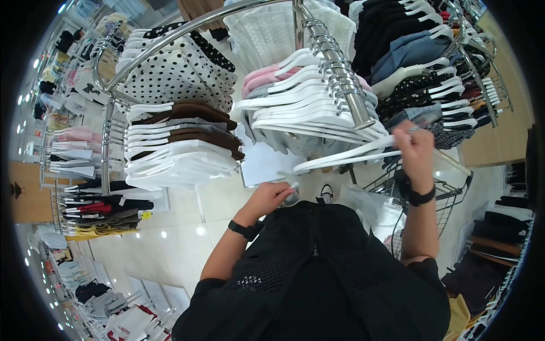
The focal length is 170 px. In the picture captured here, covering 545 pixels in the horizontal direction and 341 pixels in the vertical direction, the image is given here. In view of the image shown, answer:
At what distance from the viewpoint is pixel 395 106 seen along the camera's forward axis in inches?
18.26

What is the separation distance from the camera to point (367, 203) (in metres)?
0.633

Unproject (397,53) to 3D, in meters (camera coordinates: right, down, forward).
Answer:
(0.409, -0.380, 0.375)

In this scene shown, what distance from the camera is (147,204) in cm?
125.6

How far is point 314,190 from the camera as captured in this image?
1.407m

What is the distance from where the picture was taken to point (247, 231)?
43.9cm

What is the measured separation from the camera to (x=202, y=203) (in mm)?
1532

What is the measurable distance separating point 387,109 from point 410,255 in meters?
0.490

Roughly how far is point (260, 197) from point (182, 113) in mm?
371

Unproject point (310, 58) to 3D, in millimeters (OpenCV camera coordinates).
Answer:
(80, -243, 325)

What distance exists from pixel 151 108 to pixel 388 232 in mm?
969

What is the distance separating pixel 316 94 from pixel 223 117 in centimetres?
41.8

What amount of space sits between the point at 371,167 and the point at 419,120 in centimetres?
114.1

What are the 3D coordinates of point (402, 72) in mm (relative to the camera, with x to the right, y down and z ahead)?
(428, -318, 397)

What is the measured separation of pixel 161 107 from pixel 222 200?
1.277m

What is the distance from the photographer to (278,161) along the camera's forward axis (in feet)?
4.240

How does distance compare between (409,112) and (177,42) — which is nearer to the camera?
(177,42)

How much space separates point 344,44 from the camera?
0.408m

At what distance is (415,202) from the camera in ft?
0.862
